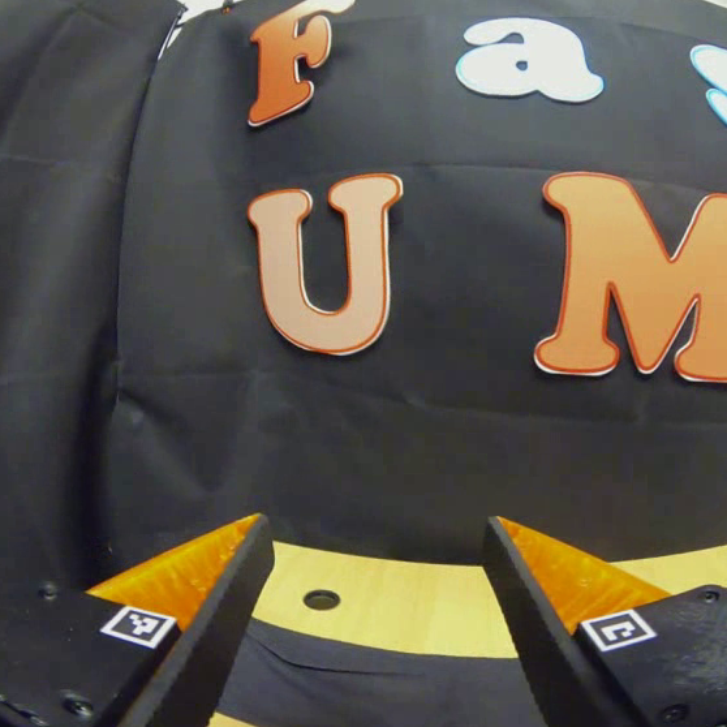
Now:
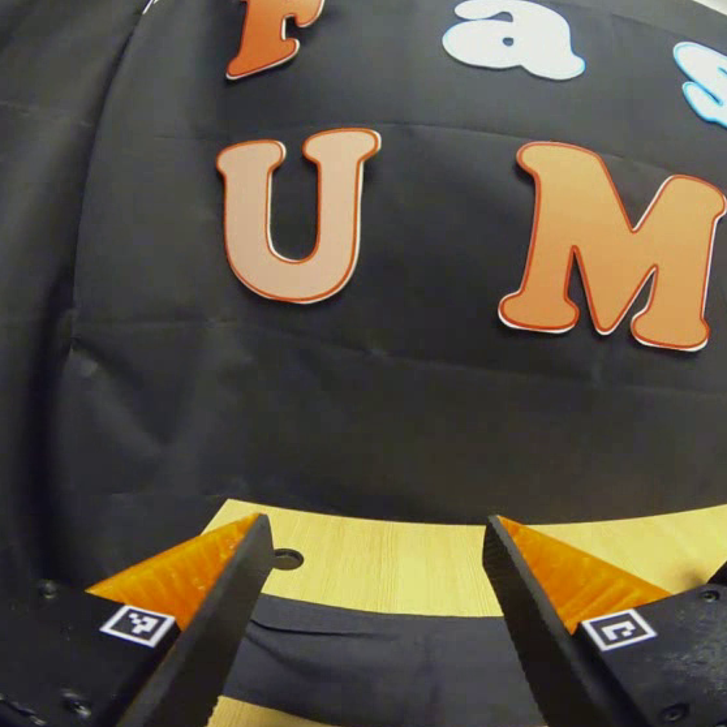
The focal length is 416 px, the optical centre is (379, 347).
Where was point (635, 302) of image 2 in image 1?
[678, 337]
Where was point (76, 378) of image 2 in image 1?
[123, 427]
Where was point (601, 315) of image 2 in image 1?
[642, 353]
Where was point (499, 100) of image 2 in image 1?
[520, 131]
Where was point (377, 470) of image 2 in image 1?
[420, 516]
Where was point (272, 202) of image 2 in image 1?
[303, 253]
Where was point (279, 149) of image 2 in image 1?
[305, 198]
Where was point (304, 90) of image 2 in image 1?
[324, 134]
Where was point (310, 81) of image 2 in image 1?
[329, 124]
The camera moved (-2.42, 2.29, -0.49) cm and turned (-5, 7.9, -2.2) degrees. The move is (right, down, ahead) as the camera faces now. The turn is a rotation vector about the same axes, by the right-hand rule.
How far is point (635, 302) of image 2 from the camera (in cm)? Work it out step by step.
Same point in image 1: (678, 337)
Lens distortion: too large to triangulate
Estimated depth ≈ 42.5 cm
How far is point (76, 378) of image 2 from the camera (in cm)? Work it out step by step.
Same point in image 1: (123, 427)
Lens distortion: too large to triangulate
Estimated depth ≈ 53.1 cm
